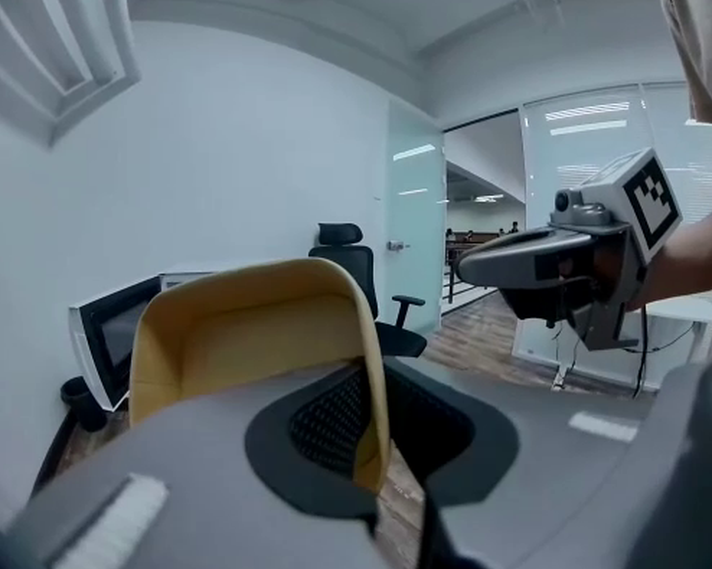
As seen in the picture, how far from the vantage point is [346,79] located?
1.315 m

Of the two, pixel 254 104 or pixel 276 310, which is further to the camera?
pixel 254 104

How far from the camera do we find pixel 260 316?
0.155 meters

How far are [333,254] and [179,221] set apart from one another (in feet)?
3.051

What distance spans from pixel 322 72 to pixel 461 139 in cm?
213.5

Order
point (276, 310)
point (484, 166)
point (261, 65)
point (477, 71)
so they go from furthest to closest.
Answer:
point (484, 166)
point (477, 71)
point (261, 65)
point (276, 310)

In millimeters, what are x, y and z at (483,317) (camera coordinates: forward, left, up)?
(2558, -1641, -470)

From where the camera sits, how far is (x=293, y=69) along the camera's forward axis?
1.091 meters

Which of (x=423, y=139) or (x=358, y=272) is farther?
(x=423, y=139)

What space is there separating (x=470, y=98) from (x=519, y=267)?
2525 mm

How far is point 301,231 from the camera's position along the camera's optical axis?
1.417 m

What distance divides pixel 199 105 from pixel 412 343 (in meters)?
1.900

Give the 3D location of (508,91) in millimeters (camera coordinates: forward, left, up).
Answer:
(1235, -1378, 1752)

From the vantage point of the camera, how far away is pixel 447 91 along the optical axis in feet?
5.508

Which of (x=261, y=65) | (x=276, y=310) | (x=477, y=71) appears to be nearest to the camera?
(x=276, y=310)

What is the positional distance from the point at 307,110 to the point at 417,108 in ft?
4.176

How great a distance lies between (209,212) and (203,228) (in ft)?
0.311

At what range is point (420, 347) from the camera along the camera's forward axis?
1218 mm

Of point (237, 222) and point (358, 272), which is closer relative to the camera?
point (237, 222)

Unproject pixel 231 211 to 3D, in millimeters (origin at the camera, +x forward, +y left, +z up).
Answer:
(1150, 739, 410)

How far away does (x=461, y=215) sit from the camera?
372.0cm

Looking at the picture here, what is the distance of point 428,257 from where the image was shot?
214.4cm

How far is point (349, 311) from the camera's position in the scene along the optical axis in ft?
0.468
